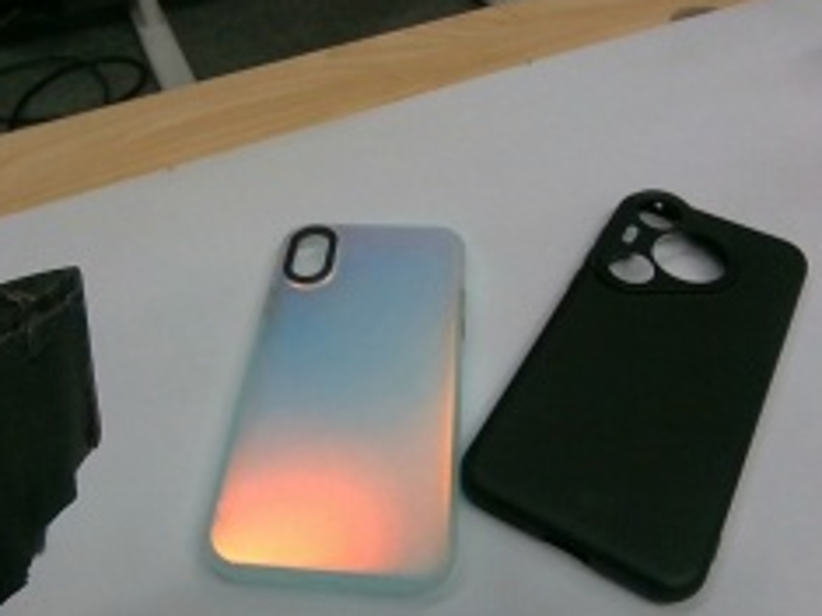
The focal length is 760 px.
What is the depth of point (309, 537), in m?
0.228
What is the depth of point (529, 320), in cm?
29.2
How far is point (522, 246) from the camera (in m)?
0.318
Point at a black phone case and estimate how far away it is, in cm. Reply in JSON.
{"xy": [645, 386], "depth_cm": 25.6}
